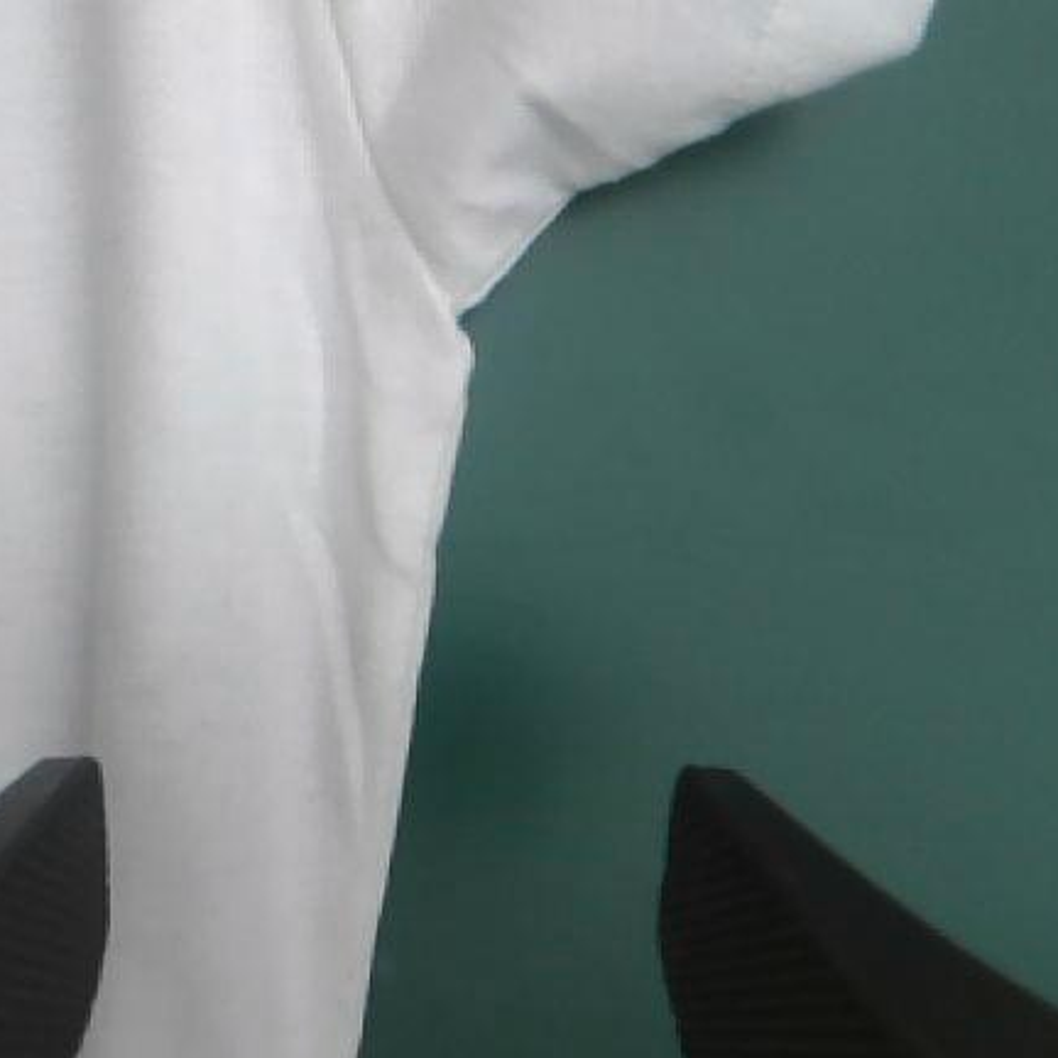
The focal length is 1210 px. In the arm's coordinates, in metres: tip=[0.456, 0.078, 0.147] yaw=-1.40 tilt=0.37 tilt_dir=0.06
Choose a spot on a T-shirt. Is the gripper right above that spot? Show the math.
T-shirt: pixel (30, 348)
Where the gripper would land: (363, 742)
Error right in the picture ~ -0.052 m
Error up in the picture ~ 0.059 m
Picture right, in the arm's axes = (cos(yaw), sin(yaw)) = (cos(-1.40), sin(-1.40)) = (0.170, -0.985)
Picture up, in the arm's axes = (-sin(yaw), cos(yaw)) = (0.985, 0.170)
Move = error right * picture right + error up * picture up = -0.052 * (0.170, -0.985) + 0.059 * (0.985, 0.170) = (0.049, 0.061) m
Target = tip + move = (0.456, 0.078) + (0.049, 0.061) = (0.505, 0.139) m
Length of the move = sqrt(0.049**2 + 0.061**2) = 0.078 m
Lined up (within 0.02 m)? 0.078 >= 0.02, so no
